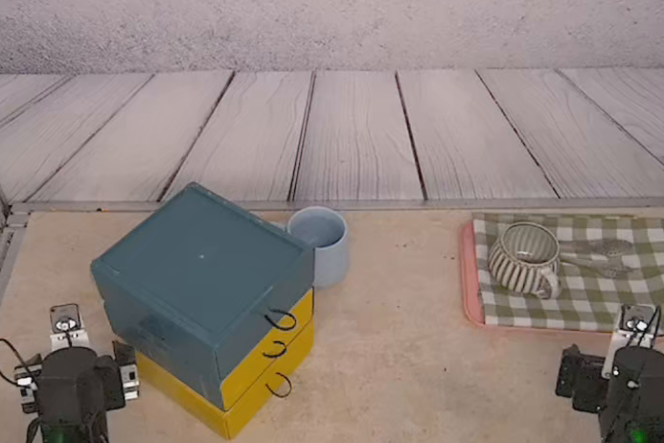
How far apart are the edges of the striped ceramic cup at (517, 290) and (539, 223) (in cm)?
12.1
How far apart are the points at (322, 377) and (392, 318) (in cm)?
15.0
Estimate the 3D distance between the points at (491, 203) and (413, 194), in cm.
13.8
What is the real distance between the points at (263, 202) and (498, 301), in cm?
44.0
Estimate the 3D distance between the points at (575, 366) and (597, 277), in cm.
28.5
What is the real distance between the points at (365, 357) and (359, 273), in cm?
15.5
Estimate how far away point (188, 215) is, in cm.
93.2
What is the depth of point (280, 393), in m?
0.968
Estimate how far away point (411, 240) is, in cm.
119.0
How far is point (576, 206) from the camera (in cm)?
125.8
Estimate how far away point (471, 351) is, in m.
1.052
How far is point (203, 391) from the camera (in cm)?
88.8
